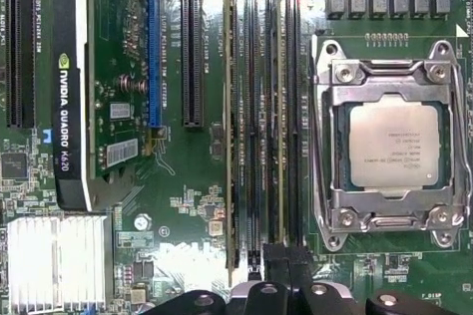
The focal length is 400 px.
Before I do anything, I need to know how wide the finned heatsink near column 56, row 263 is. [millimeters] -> 43 mm
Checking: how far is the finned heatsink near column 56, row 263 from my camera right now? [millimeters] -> 180 mm
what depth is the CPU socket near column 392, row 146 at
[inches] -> 7.4 in
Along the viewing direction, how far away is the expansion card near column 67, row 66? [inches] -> 4.8 in
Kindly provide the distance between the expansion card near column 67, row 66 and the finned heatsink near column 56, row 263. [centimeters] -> 10.8 cm
